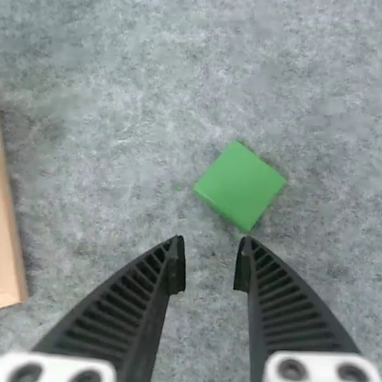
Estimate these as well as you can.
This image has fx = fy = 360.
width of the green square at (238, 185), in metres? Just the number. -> 0.036
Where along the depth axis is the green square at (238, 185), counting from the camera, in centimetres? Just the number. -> 18.7
